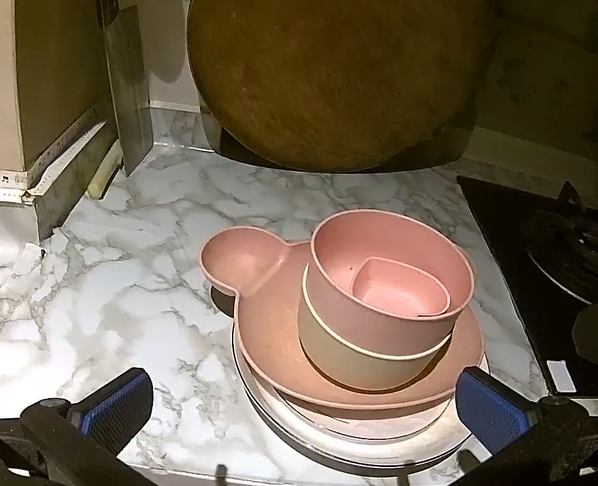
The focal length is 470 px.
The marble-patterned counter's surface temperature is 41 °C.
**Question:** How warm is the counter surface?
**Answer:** 41 °C

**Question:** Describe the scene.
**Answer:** A stack of pink and cream bowls and plates sits on a marble-patterned kitchen counter. A large round brown board leans against the wall behind it, with a metal blade standing to the left and part of a black stove on the right. Two gripper fingers with blue pads show at the bottom corners.

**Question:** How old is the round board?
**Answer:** Can't tell from the photo.

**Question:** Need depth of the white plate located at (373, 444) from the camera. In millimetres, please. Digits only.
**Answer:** 301

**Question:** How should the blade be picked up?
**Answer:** Grip it by the handle and keep clear of the cutting edge.

